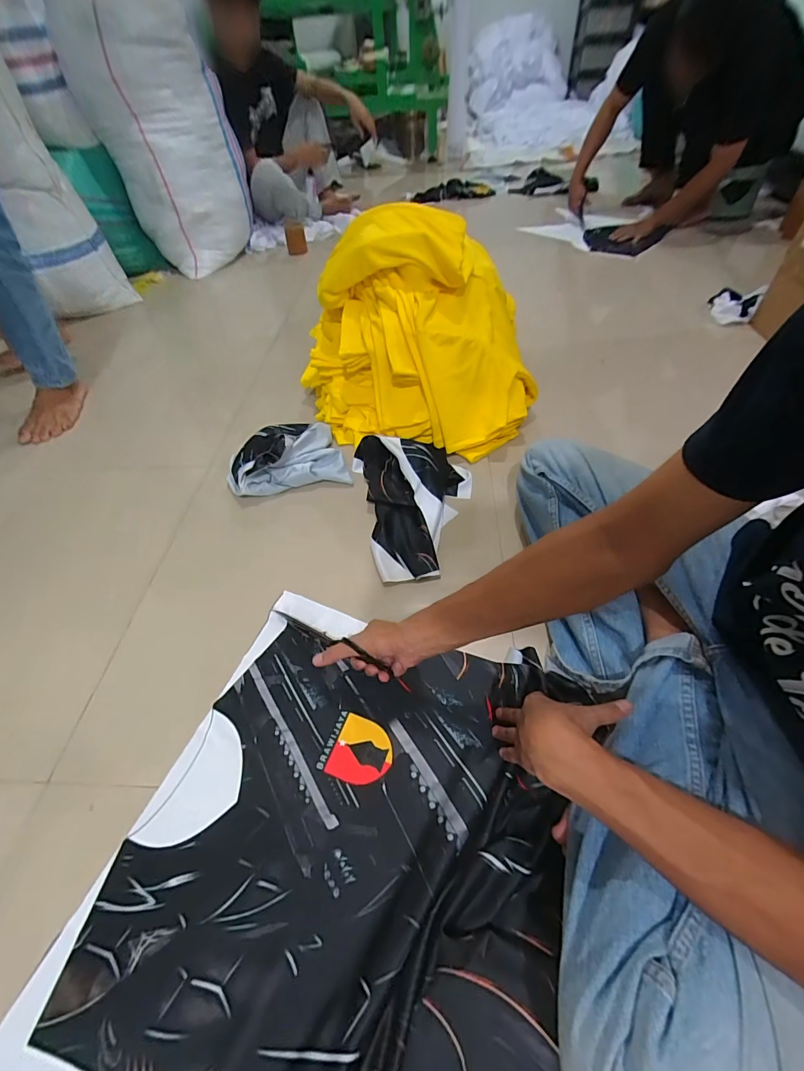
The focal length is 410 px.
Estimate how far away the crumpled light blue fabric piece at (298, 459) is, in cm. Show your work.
Opposite edges: (227, 479), (346, 462)
Actual span: about 24.3 cm
Span in the image = sqrt((346 - 227)^2 + (479 - 462)^2) = 120 px
Distance = focal length * actual span / span in the image = 410 * 24.3 / 120 = 83.0 cm
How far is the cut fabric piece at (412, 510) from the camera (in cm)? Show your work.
Opposite edges: (393, 437), (393, 585)
Actual span: about 27.1 cm
Span in the image = 585 - 437 = 148 px
Distance = focal length * actual span / span in the image = 410 * 27.1 / 148 = 75.1 cm
